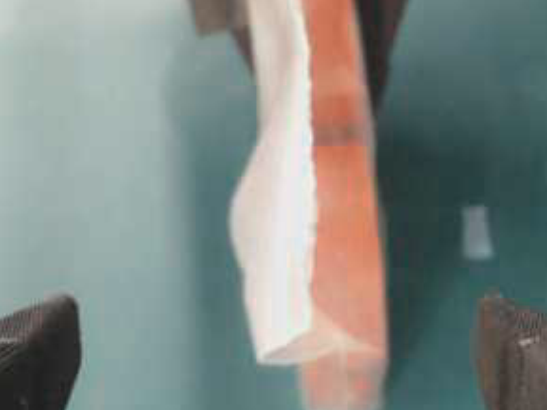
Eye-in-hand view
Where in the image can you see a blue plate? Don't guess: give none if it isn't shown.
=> none
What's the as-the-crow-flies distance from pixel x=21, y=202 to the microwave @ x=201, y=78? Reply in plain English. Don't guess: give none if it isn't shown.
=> none
Could you estimate how far pixel x=109, y=137 is from the camera? Reply in plain English.
=> Roughly 44.5 centimetres.
Measure pixel x=124, y=139 to pixel x=462, y=179, straight line. Reply in plain English.
=> Looks like 12.1 centimetres.
How far does the small white tape scrap lie from the point of view of this shot? Reply in plain English. Don't guess: give none if it isn't shown.
=> 42.4 centimetres.
